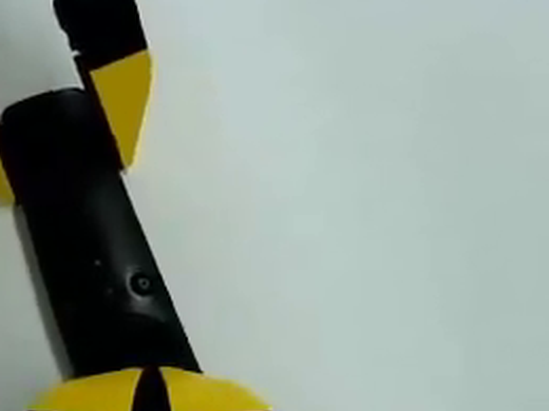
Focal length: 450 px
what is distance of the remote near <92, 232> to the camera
Somewhere near 13.7 cm.

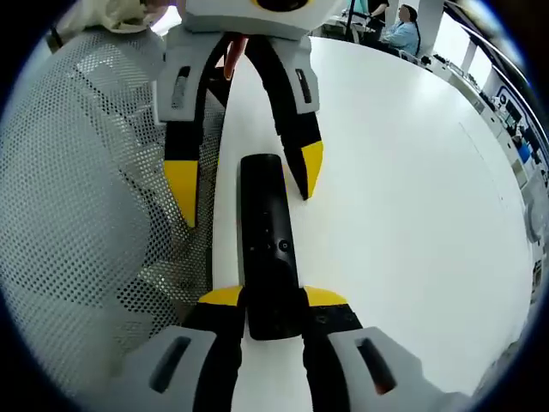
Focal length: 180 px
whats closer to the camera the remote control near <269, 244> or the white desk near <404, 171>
I'd say the remote control.

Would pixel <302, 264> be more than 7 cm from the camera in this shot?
yes

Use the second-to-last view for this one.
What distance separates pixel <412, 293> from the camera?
It's about 17.7 cm away.

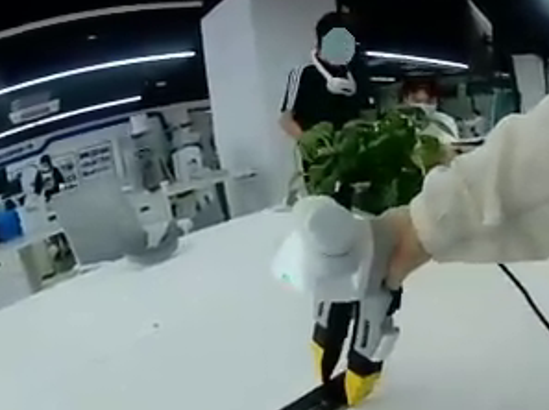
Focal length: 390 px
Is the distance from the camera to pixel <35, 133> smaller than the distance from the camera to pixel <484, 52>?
no

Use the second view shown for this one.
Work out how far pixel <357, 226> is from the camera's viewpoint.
The depth is 14.7 cm.

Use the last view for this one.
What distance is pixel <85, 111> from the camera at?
Around 515.0 cm.

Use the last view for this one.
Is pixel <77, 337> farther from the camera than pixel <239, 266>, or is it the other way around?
Probably pixel <239, 266>.

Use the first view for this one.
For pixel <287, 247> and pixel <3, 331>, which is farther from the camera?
Pixel <287, 247> is deeper.

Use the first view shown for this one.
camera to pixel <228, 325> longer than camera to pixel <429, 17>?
no

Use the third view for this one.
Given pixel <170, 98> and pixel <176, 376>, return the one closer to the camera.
The nearer one is pixel <176, 376>.

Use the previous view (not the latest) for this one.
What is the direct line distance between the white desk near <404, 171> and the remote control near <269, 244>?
I get 17.8 cm.

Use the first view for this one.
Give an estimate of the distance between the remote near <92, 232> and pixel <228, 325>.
That's roughly 5.8 cm.

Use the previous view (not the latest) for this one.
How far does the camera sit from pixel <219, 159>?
Its depth is about 18.0 cm.

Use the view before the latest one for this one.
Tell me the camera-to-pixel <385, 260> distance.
Roughly 13.2 cm from the viewpoint.

